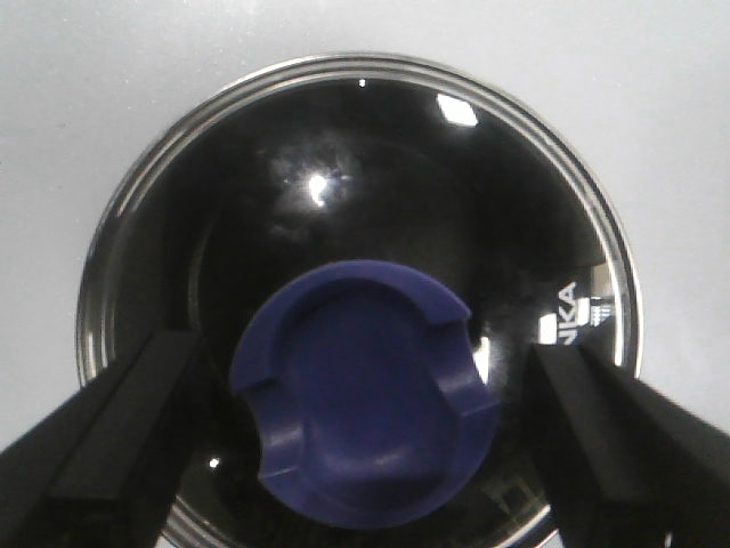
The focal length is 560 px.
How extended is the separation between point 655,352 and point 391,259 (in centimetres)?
13.4

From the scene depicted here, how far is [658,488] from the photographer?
74 millimetres

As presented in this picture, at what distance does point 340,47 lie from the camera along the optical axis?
25.2 centimetres

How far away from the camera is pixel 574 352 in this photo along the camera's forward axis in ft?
0.340

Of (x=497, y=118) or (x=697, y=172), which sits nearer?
(x=497, y=118)

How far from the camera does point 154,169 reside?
16.9 cm

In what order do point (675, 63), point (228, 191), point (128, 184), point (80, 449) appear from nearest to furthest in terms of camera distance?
1. point (80, 449)
2. point (128, 184)
3. point (228, 191)
4. point (675, 63)

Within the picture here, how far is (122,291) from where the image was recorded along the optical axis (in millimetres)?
177

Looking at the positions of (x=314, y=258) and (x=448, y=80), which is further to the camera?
(x=314, y=258)

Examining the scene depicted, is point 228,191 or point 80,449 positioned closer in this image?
point 80,449

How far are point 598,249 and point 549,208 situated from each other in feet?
0.084

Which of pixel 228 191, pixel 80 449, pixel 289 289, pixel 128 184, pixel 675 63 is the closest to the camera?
pixel 80 449

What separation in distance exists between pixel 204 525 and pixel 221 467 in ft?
0.074

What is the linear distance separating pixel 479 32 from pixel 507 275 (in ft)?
0.361

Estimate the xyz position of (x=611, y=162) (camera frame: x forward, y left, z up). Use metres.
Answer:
(0.260, -0.114, 0.040)

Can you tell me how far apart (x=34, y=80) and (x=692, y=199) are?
30.3 cm

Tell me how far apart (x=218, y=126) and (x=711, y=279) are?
23.4 centimetres

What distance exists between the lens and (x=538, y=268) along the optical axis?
225mm

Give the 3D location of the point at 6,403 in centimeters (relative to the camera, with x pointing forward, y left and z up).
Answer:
(25.8, 16.5, -7.1)

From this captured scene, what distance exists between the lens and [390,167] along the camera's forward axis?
24.7 cm

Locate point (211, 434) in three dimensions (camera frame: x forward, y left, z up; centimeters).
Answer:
(20.9, 5.7, -6.9)

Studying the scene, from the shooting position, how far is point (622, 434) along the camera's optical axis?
83mm

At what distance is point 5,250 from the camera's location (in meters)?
0.253
